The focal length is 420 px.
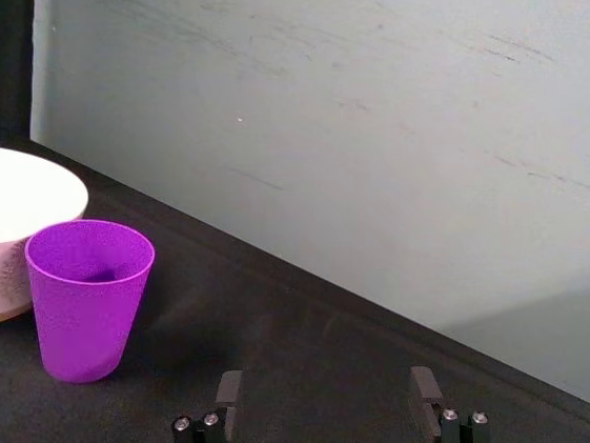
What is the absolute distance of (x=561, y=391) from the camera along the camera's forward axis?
1.191 ft

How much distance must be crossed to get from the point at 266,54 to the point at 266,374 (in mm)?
555

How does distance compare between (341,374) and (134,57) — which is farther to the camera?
(134,57)

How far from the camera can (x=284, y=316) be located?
357 mm

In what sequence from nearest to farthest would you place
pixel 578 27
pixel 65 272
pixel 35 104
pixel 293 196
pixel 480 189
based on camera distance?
1. pixel 65 272
2. pixel 578 27
3. pixel 480 189
4. pixel 293 196
5. pixel 35 104

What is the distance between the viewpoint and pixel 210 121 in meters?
0.769

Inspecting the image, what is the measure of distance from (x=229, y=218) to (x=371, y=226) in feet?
0.927

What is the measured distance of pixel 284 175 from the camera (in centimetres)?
75.9

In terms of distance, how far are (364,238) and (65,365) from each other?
580mm

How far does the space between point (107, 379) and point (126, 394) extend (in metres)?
0.016

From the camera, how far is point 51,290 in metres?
0.208

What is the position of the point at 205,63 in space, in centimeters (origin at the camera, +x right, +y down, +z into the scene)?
(-15.7, -27.7, 73.3)

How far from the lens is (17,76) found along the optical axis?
2.746 feet

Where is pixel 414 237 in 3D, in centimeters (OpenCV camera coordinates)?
(20.9, 2.8, 72.1)

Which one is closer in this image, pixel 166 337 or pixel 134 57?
pixel 166 337

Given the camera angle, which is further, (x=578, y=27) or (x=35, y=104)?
(x=35, y=104)

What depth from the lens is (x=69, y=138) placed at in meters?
0.894

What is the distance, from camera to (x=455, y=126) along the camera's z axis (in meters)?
0.636

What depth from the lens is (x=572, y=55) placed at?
1.834ft

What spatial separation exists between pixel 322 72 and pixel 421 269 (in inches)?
15.01

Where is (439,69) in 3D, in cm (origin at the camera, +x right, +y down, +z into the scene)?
(21.4, -22.5, 61.6)

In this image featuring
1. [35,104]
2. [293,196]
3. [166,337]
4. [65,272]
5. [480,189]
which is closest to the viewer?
[65,272]

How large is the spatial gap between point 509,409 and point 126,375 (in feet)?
0.978
